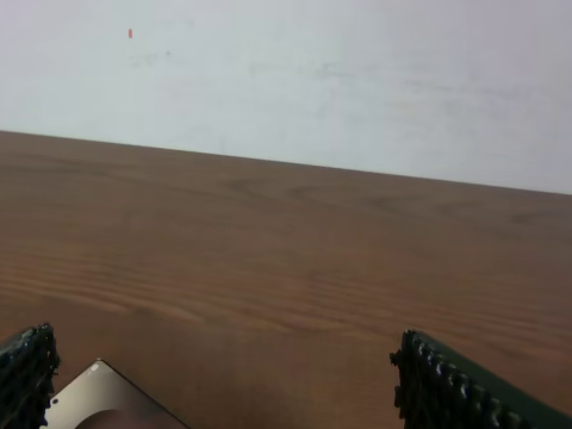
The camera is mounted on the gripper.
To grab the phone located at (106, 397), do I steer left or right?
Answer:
left
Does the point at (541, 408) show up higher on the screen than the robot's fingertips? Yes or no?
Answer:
no
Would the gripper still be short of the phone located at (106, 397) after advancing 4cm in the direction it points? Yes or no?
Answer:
yes
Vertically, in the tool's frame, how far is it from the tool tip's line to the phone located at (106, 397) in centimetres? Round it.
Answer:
14 down
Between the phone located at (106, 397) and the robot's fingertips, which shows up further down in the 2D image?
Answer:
the phone located at (106, 397)
